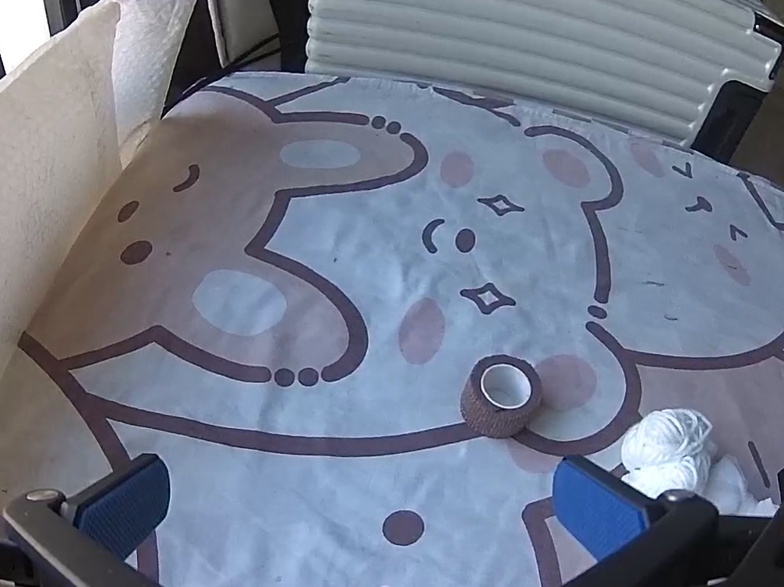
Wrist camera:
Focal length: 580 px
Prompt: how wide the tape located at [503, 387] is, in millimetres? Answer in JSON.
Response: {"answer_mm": 43}

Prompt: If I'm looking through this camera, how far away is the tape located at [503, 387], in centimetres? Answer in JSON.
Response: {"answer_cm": 33.4}

